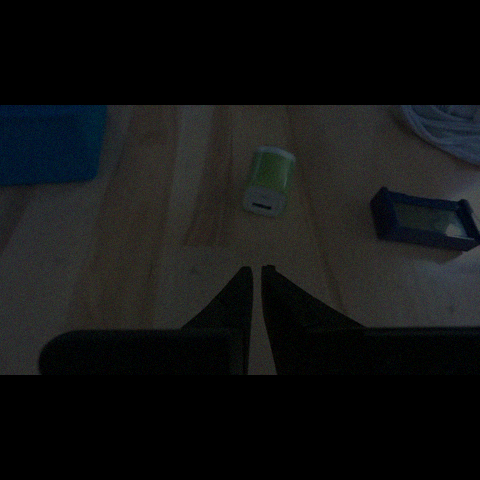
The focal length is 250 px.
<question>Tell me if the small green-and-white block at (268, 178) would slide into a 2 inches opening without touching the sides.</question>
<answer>yes</answer>
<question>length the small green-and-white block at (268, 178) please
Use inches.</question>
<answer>Around 1.7 inches, longest side.</answer>
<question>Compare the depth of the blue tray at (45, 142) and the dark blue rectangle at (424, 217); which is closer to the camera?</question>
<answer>Looks like the blue tray.</answer>
